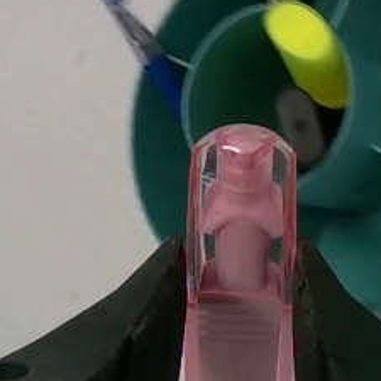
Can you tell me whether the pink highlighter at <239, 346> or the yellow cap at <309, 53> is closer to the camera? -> The pink highlighter is the nearer one.
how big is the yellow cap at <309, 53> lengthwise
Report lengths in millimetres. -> It's about 38mm long.
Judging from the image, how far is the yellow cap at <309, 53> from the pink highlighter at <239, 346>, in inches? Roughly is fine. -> Around 3in.
